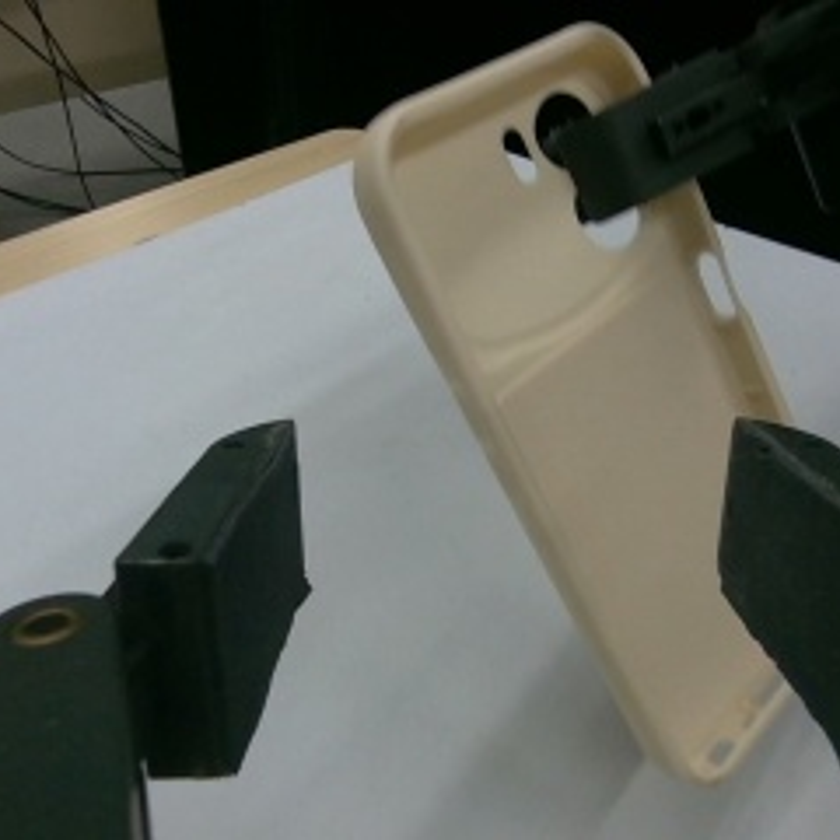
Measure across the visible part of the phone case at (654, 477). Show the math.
Actual size ≈ 18.3 cm
Edge pixels: (469, 70), (766, 723)
Apparent size = √((766 - 469)² + (723 - 70)²) = 717 px
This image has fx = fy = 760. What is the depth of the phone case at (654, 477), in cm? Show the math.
Depth = focal length · actual size / apparent size = 760 · 18.3 / 717 = 19.4 cm
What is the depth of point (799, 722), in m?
0.236
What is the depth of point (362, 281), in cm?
42.6
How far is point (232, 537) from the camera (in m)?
0.074
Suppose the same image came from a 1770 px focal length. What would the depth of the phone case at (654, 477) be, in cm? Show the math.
Depth = focal length · actual size / apparent size = 1770 · 18.3 / 717 = 45.2 cm
